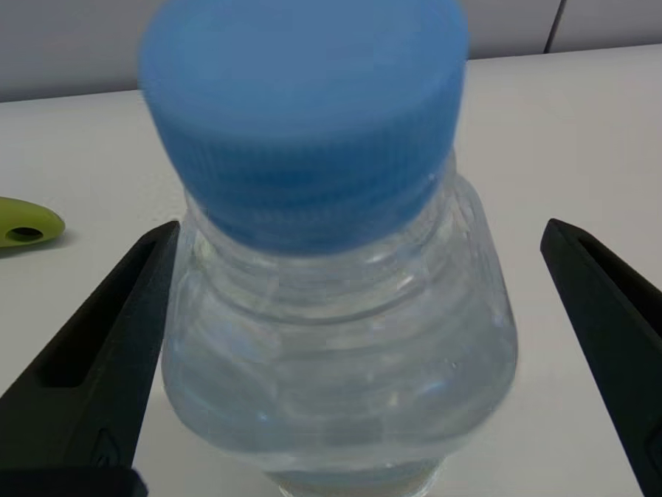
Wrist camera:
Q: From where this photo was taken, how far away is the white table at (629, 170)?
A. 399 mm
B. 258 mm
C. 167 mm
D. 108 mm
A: B.
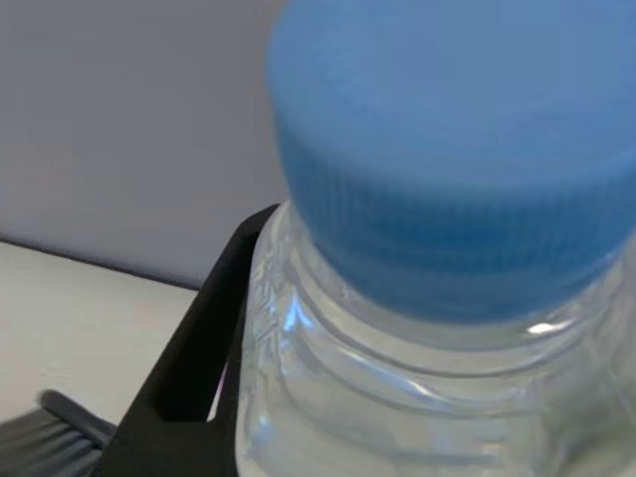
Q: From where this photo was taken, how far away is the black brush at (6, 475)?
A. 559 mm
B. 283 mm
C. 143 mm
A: B.
